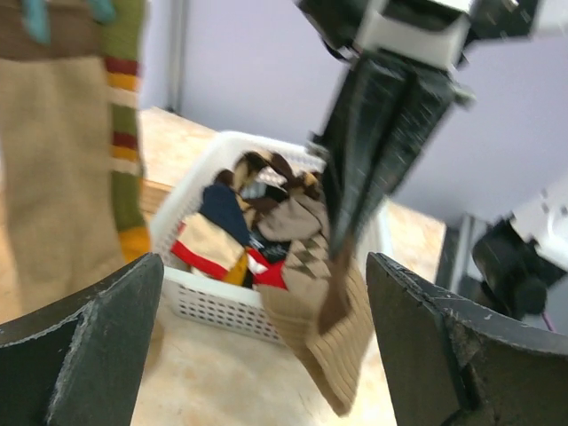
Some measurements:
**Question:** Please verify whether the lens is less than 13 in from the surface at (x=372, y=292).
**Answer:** yes

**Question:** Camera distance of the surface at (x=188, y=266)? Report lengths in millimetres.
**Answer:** The camera is 457 mm from the surface at (x=188, y=266).

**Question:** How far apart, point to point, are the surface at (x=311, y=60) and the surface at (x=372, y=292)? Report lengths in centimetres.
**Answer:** Around 72.8 cm, point to point.

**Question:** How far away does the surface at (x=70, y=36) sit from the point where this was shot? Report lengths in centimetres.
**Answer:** I'd estimate 19.7 cm.

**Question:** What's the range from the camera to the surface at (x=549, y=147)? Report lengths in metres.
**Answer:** About 0.674 m from the camera.

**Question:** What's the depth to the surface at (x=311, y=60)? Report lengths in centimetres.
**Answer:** Somewhere near 78.5 cm.

